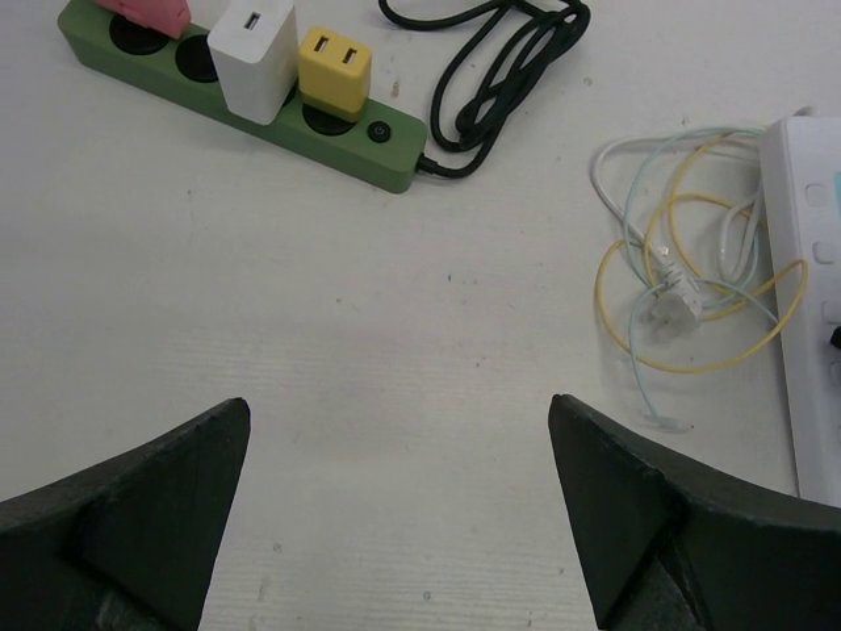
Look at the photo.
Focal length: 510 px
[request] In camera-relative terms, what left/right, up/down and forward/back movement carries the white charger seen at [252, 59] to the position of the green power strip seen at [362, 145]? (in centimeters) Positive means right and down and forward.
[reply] (5.2, 2.6, 6.3)
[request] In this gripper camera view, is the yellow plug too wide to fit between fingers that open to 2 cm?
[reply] yes
